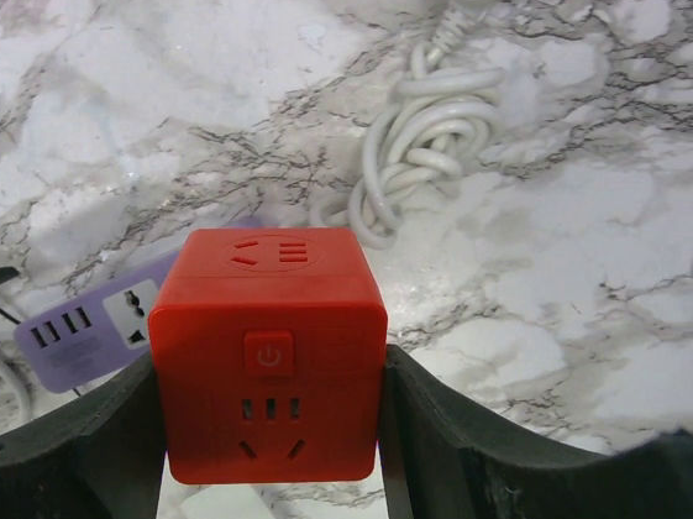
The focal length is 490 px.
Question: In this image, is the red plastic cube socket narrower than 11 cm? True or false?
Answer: True.

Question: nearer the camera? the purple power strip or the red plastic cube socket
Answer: The red plastic cube socket.

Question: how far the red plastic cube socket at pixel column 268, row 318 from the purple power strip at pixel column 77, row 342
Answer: 21.0 cm.

